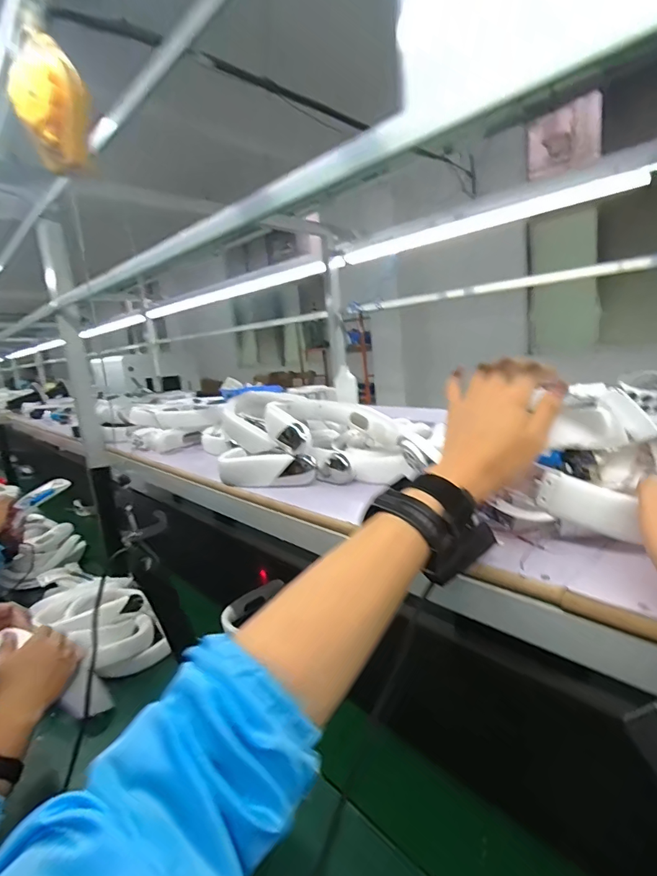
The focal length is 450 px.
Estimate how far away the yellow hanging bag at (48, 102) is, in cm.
56.3
